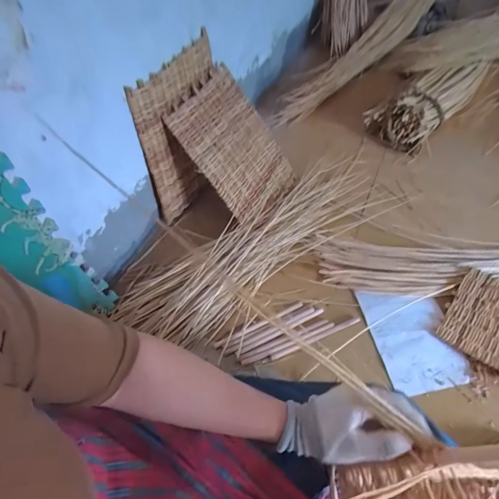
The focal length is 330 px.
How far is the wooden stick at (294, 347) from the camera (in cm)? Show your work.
Endpoints: (245, 365), (354, 318)
Real size ≈ 32.2 cm
Size in the image = √((354 − 245)² + (365 − 318)²) = 119 px
Distance = focal length × real size ÷ size in the image = 330 × 32.2 ÷ 119 = 89.3 cm
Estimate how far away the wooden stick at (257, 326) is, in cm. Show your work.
Endpoints: (214, 346), (302, 302)
Real size ≈ 27.2 cm
Size in the image = √((302 − 214)² + (346 − 302)²) = 98 px
Distance = focal length × real size ÷ size in the image = 330 × 27.2 ÷ 98 = 91.6 cm
